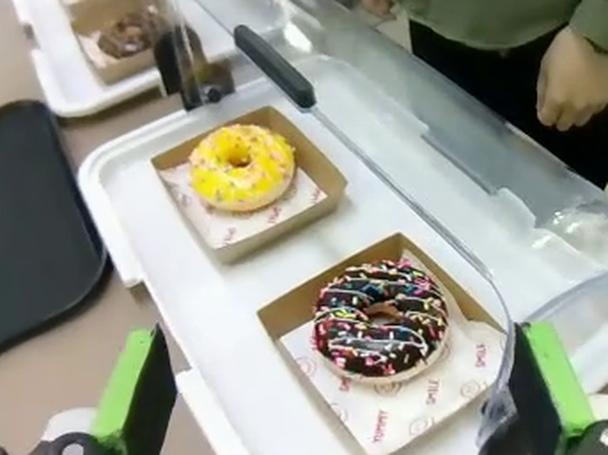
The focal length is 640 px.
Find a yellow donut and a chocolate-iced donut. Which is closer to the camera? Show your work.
Yellow donut: at (245, 163), depth: about 56.9 cm
Chocolate-iced donut: at (383, 310), depth: about 42.8 cm
Depths: 42.8 < 56.9
Closer: chocolate-iced donut
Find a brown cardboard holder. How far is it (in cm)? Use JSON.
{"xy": [312, 160], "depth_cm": 57.2}
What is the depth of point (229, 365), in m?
0.44
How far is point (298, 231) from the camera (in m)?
0.53
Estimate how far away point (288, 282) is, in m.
0.50
